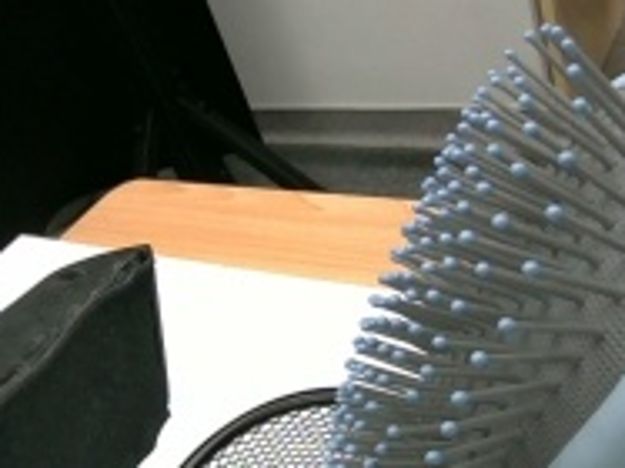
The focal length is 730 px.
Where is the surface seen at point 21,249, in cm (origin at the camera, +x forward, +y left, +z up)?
(55.5, 20.5, -1.1)

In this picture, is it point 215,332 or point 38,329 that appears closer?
point 38,329

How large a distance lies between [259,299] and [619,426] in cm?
33.5

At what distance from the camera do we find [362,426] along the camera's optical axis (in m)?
0.119

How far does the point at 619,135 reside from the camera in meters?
0.097

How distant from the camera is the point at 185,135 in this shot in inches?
59.99

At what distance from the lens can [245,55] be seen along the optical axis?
173.6 cm

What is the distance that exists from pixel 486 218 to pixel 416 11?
1422mm

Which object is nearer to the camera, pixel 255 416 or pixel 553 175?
pixel 553 175

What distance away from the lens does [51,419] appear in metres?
0.076

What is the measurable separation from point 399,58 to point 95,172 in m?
0.675

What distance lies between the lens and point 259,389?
366 mm

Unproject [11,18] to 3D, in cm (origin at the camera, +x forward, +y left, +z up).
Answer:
(138.3, 53.0, 38.6)

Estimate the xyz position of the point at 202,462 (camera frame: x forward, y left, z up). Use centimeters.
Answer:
(21.1, 3.0, -6.5)

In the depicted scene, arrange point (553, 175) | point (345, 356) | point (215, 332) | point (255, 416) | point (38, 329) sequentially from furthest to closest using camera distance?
point (215, 332), point (345, 356), point (255, 416), point (553, 175), point (38, 329)

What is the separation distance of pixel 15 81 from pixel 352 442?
142.9cm

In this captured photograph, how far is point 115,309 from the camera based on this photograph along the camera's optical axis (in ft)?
0.289

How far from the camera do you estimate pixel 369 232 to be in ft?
1.517

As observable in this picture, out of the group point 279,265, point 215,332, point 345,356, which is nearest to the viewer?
point 345,356

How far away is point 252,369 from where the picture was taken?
378 millimetres

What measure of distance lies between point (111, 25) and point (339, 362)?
1180 mm

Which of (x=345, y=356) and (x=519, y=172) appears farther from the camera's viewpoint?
(x=345, y=356)

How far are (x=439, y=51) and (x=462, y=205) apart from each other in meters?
1.447
